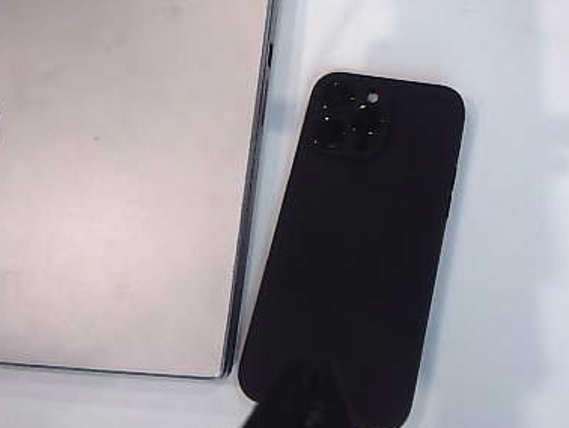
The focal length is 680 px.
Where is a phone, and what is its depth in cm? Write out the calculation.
Pixel: (360, 246)
Edge pixels: (276, 232), (436, 265)
Apparent span = sqrt((436 - 276)^2 + (265 - 232)^2) = 163 px
True span: about 7.6 cm
Distance = focal length * true span / apparent span = 680 * 7.6 / 163 = 31.7 cm
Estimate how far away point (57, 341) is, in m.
0.322
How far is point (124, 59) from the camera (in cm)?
36.7
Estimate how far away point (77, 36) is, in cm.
37.7
